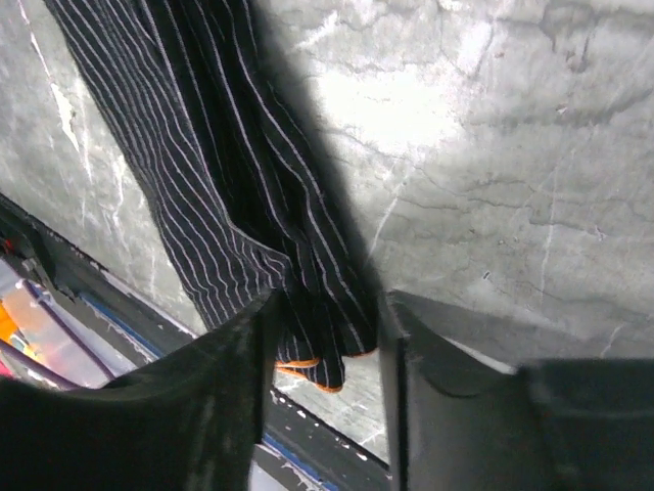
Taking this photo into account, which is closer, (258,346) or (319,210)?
(258,346)

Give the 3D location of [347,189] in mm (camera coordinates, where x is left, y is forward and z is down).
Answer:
(-7, 136, -17)

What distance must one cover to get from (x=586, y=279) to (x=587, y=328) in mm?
15

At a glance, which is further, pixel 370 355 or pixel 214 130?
pixel 370 355

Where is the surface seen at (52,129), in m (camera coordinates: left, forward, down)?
(0.156, 0.257, -0.066)

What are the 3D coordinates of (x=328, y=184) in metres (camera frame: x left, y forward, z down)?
(-0.001, 0.140, -0.019)

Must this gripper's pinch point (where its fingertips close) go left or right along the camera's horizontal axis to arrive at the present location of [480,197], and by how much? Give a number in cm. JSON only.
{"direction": "right", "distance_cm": 3.7}

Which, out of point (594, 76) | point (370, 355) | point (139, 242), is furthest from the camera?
point (139, 242)

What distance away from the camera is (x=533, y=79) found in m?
0.088

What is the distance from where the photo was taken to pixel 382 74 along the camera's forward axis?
10.9cm

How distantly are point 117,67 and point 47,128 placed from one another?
0.139 m

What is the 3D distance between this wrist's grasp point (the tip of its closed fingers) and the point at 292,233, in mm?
26

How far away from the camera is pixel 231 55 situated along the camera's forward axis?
0.403 feet

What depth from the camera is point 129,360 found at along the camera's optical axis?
0.411m

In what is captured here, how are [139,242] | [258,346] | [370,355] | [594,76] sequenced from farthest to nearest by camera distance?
[139,242] > [370,355] > [258,346] > [594,76]

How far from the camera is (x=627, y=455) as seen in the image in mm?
29

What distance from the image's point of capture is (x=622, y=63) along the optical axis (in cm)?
7.7

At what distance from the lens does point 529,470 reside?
3.7 cm

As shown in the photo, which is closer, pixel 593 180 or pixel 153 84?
pixel 593 180

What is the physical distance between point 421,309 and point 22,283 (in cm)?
54.8

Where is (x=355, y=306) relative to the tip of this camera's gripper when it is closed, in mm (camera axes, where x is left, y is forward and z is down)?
(-8, 0, 2)

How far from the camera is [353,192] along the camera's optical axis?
5.35 inches

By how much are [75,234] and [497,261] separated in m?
0.319

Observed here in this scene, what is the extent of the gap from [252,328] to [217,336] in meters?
0.010

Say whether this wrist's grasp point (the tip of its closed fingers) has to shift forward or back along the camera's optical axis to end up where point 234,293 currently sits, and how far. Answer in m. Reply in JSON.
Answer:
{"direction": "forward", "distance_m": 0.027}

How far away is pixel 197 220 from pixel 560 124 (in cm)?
12.2

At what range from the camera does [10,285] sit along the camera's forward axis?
2.049 feet
